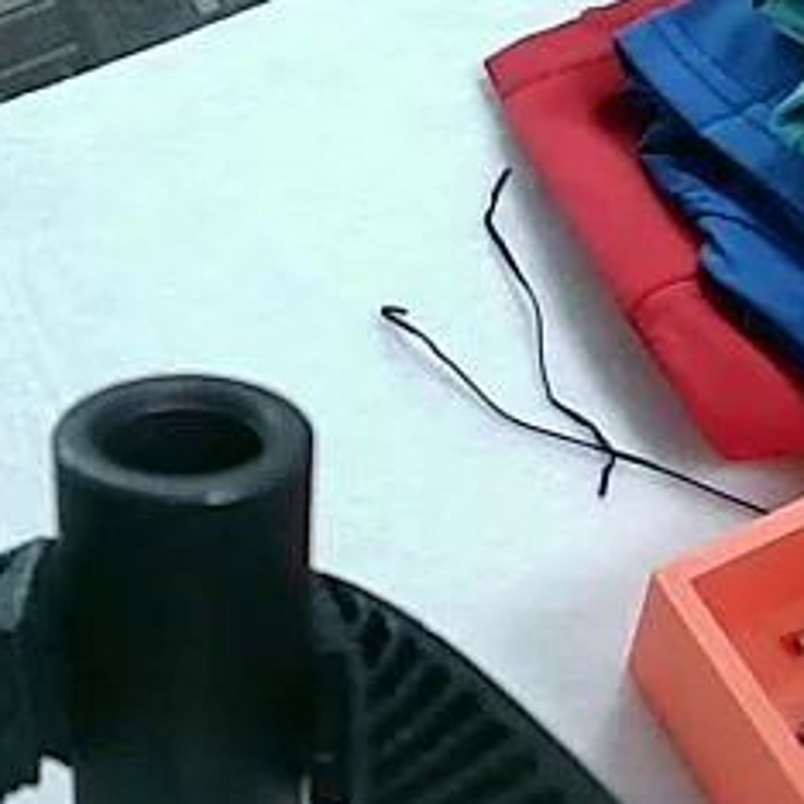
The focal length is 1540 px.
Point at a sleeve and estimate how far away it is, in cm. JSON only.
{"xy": [183, 589], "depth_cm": 12.0}
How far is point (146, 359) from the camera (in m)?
0.392
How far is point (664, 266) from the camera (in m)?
0.361
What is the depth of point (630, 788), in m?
0.321
